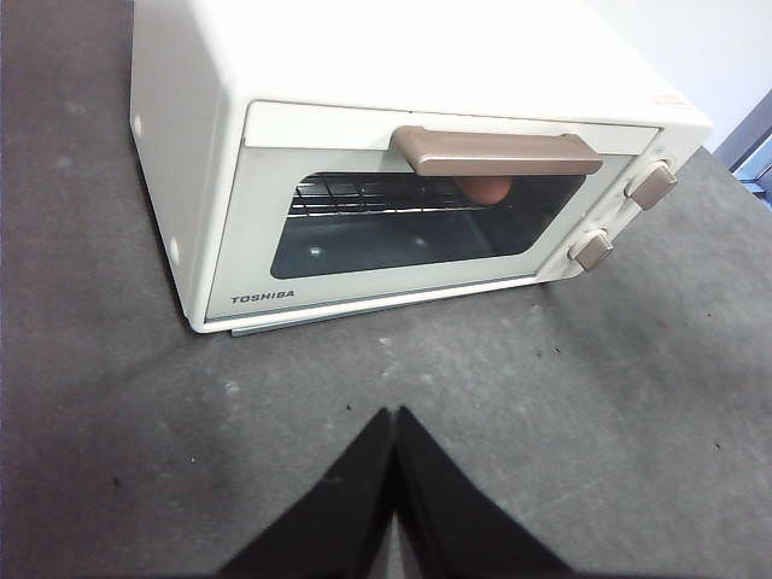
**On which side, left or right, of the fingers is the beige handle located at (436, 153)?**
right

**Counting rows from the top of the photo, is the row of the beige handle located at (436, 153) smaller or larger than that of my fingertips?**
smaller

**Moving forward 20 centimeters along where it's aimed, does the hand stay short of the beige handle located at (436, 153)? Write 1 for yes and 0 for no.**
0

